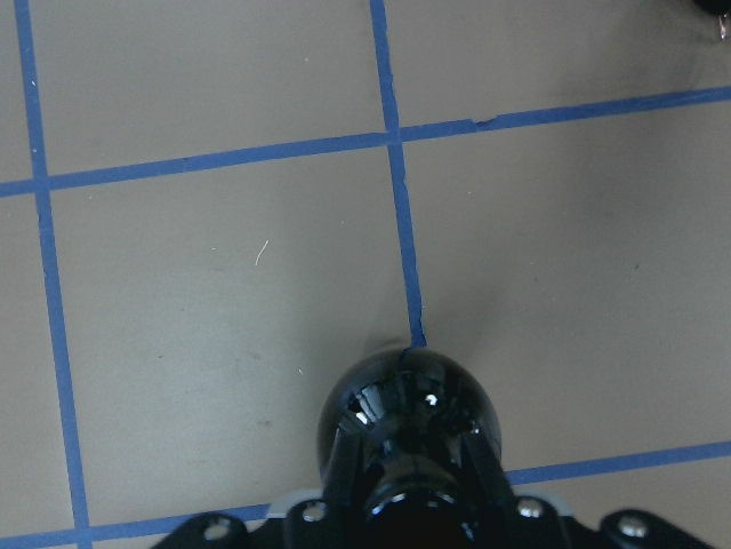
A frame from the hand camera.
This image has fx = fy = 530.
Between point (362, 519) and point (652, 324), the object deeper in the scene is point (652, 324).
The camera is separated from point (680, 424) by 35.8 cm.
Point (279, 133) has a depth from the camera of 35.8 cm.
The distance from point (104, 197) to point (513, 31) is 30.0 cm.
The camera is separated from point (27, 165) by 35.8 cm.
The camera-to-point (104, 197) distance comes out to 35.8 cm.
